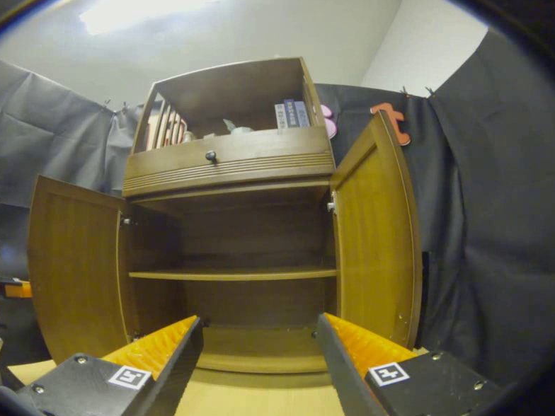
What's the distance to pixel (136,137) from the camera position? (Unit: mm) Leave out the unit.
558
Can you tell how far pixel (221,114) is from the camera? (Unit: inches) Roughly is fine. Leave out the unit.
37
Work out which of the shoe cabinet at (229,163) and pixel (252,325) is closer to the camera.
shoe cabinet at (229,163)
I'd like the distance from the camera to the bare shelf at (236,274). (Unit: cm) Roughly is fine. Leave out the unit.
50
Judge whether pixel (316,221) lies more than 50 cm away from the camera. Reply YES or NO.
YES
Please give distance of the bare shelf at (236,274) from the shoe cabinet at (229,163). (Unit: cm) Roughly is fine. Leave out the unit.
29
